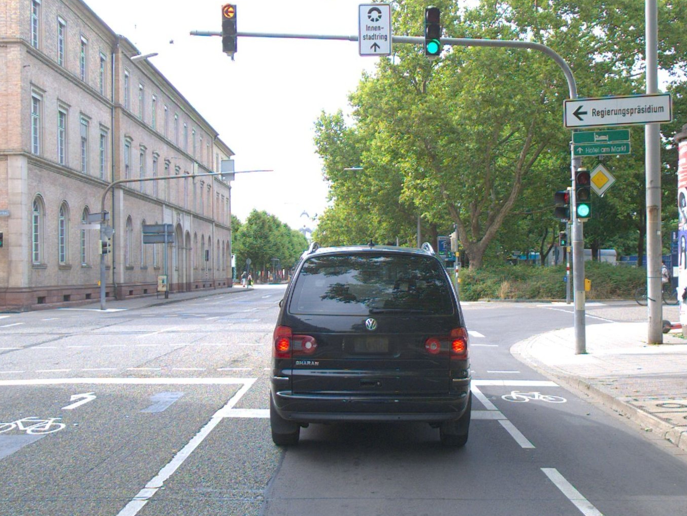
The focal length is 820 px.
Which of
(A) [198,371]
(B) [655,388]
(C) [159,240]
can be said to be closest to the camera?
(B) [655,388]

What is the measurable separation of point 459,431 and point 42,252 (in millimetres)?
31375

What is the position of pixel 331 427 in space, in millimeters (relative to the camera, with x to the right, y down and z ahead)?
(-101, 1320, 6707)

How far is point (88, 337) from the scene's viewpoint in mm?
19570

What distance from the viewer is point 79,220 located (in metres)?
39.2

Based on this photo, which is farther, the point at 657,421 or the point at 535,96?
the point at 535,96

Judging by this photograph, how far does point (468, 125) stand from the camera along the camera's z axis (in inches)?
1348

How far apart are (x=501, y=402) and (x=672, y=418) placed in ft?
7.07

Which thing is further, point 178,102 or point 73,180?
point 178,102

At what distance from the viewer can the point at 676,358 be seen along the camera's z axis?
513 inches

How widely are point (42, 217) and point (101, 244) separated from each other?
2598 mm

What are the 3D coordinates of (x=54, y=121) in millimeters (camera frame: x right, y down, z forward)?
(-12595, -5650, 36165)

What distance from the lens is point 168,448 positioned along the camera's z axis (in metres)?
7.20

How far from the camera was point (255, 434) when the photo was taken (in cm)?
783

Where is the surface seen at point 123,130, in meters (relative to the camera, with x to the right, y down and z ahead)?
(-12.12, -6.69, 45.56)

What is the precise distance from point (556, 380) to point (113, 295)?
3619cm

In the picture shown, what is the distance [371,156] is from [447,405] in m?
48.2

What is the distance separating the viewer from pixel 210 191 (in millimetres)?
73930

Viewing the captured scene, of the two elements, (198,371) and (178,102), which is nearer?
(198,371)

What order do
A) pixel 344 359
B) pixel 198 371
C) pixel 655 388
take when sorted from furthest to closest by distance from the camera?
pixel 198 371 → pixel 655 388 → pixel 344 359

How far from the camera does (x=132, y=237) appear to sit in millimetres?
47608

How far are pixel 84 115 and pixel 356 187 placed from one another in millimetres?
22903

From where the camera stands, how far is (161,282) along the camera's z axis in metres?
48.5
